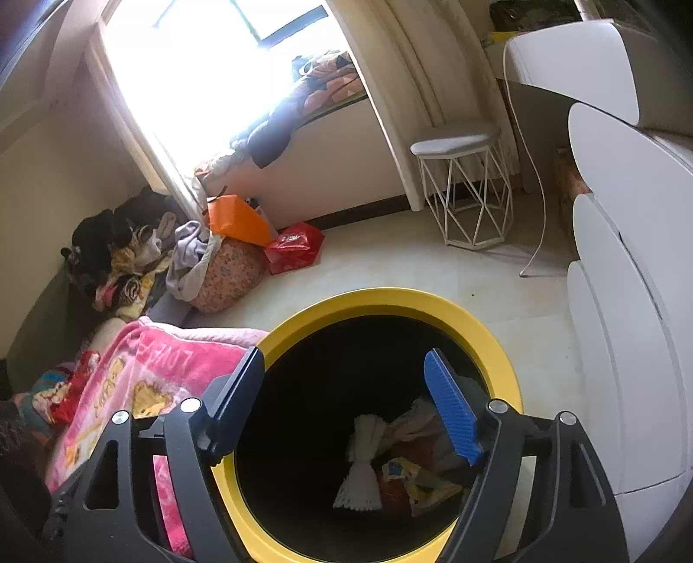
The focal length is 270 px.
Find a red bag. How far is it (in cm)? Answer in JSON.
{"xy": [295, 247], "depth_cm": 144.1}
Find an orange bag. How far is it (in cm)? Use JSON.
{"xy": [236, 221], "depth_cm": 139.9}
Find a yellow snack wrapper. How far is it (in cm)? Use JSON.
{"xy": [416, 477], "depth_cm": 25.8}
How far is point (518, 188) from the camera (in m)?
1.038
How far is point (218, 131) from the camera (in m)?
1.770
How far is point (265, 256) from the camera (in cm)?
159.9
